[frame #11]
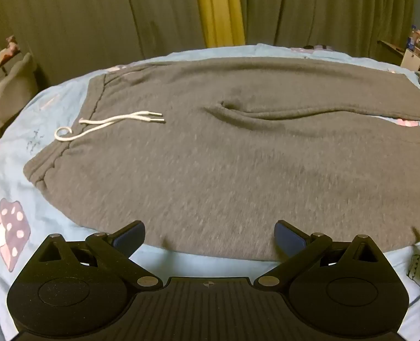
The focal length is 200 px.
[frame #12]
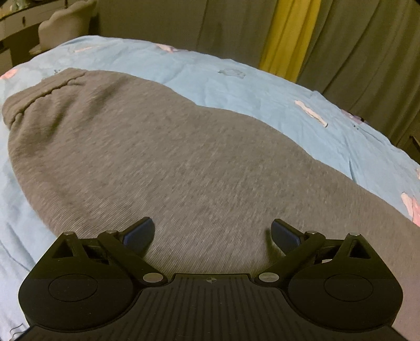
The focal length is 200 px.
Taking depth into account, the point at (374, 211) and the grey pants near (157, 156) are 26.0 centimeters apart.
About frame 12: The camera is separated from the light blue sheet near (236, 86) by 37.0 centimeters.
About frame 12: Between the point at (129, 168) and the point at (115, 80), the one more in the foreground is the point at (129, 168).
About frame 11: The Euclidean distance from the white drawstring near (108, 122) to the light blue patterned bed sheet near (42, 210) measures 18.1 centimeters.
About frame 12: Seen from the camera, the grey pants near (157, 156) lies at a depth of 18.4 centimeters.
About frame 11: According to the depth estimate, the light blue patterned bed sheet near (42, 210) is 23.2 centimeters from the camera.
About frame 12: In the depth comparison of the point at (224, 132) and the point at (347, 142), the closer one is the point at (224, 132).
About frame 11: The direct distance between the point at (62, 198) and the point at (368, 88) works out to 53.1 centimeters.
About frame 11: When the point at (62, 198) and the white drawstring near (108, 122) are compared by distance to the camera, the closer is the point at (62, 198).
